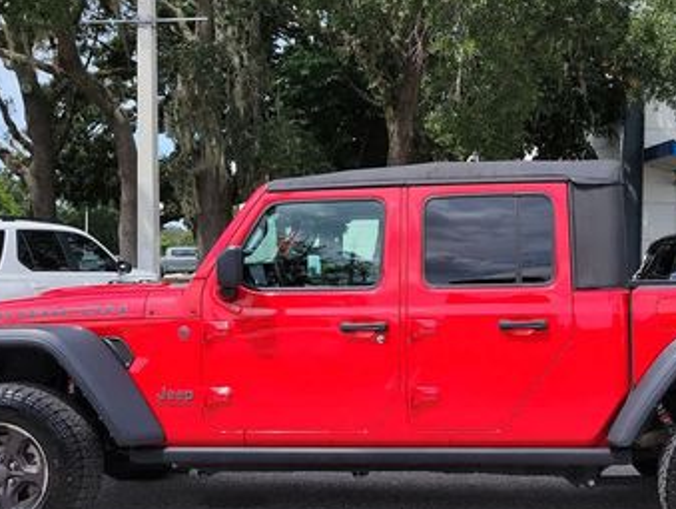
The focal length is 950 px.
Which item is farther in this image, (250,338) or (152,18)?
(152,18)

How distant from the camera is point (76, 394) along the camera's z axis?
5303mm

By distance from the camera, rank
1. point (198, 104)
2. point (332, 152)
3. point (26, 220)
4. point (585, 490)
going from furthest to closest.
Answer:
point (332, 152), point (198, 104), point (26, 220), point (585, 490)

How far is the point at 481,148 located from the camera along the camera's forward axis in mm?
17645

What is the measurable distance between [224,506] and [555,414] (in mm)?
2301

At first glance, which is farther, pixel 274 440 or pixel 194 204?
pixel 194 204

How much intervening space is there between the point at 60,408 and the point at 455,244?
2128 mm

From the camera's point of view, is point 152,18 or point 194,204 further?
point 194,204

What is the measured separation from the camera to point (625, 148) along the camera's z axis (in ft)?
87.0

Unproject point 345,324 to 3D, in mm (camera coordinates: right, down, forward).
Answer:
(42, 344, 4702)

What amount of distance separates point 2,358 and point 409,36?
1472 centimetres

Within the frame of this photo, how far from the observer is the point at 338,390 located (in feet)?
15.5

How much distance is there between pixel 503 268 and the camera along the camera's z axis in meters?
4.68

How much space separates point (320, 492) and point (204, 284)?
6.05 feet

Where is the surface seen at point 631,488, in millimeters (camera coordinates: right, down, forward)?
(1920, 1531, 6027)

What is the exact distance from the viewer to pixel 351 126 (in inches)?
1178

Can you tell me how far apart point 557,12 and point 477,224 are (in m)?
10.2

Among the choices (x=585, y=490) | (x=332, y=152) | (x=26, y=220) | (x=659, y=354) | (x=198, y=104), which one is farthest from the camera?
(x=332, y=152)

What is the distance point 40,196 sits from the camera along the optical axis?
2552 cm

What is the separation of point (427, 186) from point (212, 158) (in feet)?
46.3

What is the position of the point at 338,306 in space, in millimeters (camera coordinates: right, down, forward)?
(3, 258, 4751)

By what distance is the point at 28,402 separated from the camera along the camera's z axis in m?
4.91

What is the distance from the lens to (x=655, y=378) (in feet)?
14.1
